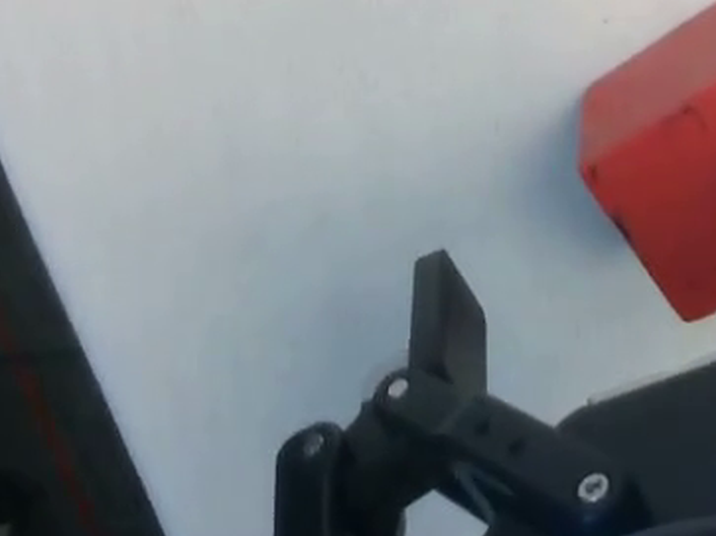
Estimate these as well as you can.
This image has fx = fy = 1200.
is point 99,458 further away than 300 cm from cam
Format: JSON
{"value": false}
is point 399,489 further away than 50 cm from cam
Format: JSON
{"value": false}
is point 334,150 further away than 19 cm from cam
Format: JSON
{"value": true}
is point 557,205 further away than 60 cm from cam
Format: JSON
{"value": false}
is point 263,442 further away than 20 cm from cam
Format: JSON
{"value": true}
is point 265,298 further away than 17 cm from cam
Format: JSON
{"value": true}
